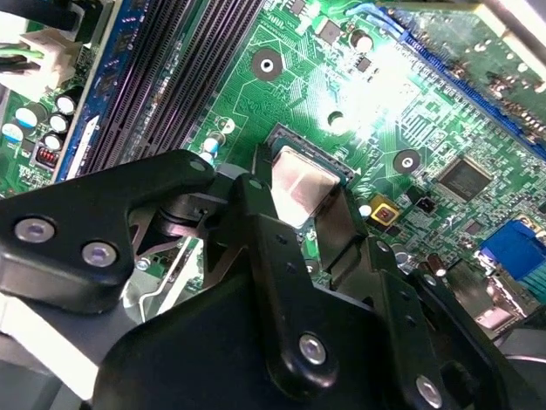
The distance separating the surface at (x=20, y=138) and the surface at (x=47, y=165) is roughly 14 millimeters.
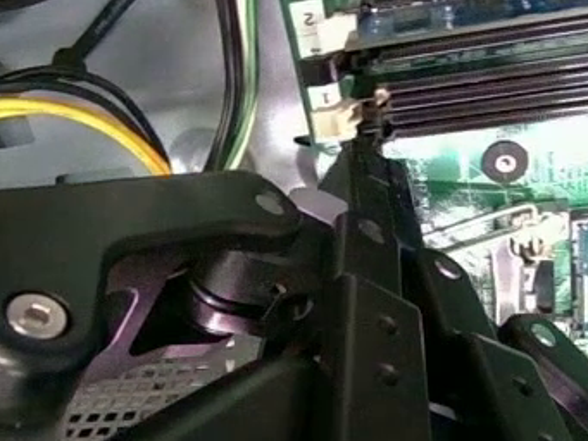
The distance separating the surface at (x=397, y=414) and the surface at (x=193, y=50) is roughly 134 millimeters.
